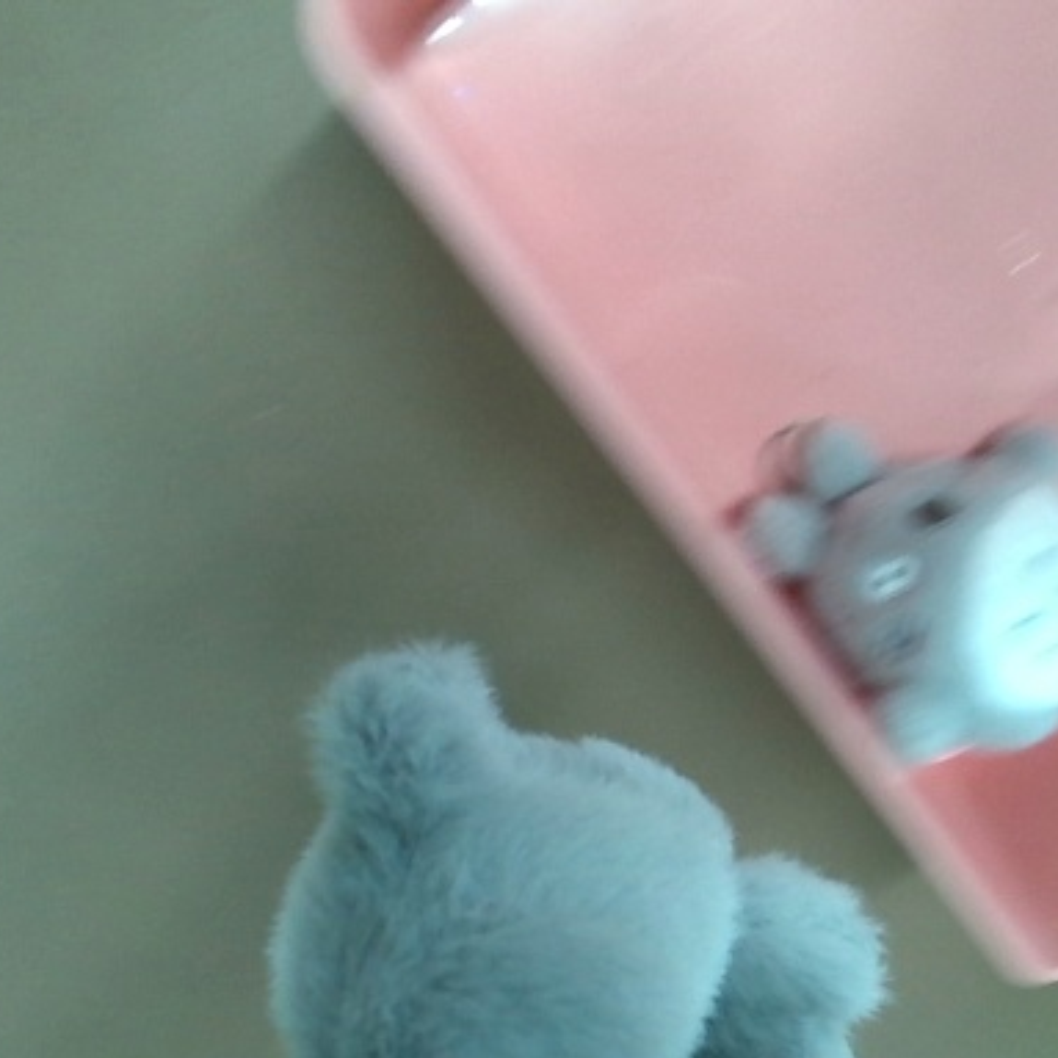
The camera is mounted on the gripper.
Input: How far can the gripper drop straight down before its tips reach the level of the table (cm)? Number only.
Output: 20.3
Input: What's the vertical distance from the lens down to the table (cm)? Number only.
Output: 31.9
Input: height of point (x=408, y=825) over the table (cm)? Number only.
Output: 20.6
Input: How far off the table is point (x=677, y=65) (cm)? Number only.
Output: 0.0
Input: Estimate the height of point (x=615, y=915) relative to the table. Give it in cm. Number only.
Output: 21.8
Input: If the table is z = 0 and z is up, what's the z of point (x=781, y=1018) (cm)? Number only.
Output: 20.8
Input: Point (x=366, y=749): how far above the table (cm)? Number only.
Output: 19.7
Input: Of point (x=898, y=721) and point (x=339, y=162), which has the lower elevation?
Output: point (x=339, y=162)
